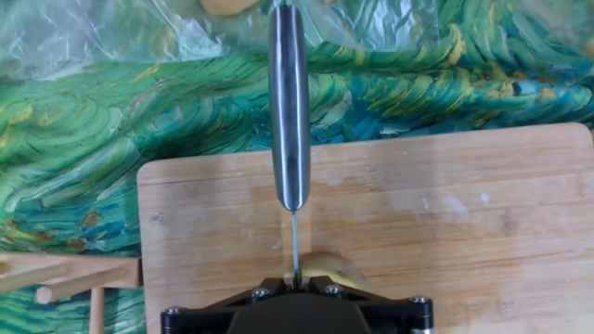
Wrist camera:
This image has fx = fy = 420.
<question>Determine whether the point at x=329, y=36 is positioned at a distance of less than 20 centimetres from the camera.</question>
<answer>no</answer>
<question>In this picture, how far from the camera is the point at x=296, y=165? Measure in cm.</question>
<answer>14.1</answer>
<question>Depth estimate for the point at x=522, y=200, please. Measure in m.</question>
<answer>0.282</answer>
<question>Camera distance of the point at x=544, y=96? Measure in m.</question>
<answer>0.289</answer>
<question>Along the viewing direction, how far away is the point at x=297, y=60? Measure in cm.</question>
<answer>13.7</answer>
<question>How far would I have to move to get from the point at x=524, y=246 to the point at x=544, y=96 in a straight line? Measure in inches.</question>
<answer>4.4</answer>
